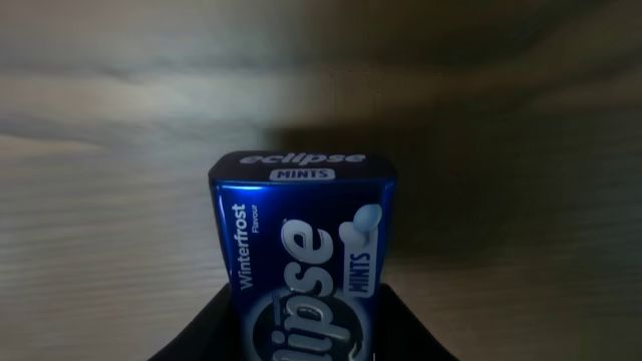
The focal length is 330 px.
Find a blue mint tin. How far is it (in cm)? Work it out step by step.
Position in the image: (302, 204)
Endpoints: (224, 256), (383, 256)
Size in pixels = 383 - 224 = 159 px
True size ≈ 3.4 cm
Depth = focal length * true size / size in pixels = 330 * 3.4 / 159 = 7.1 cm
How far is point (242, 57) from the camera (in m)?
0.097
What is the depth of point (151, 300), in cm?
12.7
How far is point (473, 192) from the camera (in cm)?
11.3
